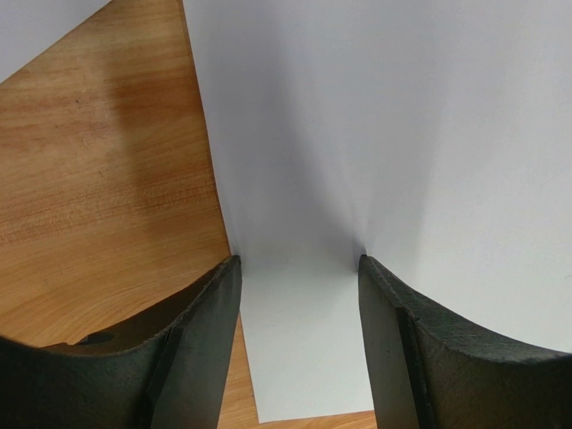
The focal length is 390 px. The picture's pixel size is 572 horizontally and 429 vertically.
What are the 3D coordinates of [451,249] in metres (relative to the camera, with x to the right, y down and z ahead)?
(0.075, 0.016, 0.172)

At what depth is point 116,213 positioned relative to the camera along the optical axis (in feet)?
0.436

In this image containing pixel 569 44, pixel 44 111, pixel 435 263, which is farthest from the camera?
pixel 435 263

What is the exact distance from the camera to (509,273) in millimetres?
187

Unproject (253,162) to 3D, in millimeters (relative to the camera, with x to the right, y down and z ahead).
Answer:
(-11, -18, 134)

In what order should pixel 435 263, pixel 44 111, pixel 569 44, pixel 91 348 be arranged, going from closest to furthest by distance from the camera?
1. pixel 91 348
2. pixel 44 111
3. pixel 569 44
4. pixel 435 263

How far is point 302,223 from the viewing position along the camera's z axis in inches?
5.87

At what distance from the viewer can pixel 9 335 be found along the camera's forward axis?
146mm

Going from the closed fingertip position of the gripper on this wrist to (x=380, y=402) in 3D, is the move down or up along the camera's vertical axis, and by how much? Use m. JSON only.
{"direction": "down", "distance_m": 0.033}

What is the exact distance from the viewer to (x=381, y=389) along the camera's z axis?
0.351 ft

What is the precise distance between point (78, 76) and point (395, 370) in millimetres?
117

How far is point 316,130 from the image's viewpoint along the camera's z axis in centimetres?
13.3

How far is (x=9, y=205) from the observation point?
0.407 feet

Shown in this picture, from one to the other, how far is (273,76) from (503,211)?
0.117m

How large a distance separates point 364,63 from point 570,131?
97mm

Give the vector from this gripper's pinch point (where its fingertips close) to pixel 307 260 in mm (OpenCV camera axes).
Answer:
(4, -2, 9)

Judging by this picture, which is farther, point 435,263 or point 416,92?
point 435,263

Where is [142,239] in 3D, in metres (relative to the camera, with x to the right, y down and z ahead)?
(-0.051, 0.009, 0.140)

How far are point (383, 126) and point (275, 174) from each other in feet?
0.138

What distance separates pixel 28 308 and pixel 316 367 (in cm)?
12.7

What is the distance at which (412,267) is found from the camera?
172 millimetres

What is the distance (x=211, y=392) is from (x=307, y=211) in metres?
0.072

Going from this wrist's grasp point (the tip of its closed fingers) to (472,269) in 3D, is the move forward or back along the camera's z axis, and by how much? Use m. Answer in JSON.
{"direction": "forward", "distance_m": 0.031}

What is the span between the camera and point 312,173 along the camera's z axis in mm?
141

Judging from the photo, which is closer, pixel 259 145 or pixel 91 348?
pixel 91 348

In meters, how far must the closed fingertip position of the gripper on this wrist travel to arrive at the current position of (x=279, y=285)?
0.017
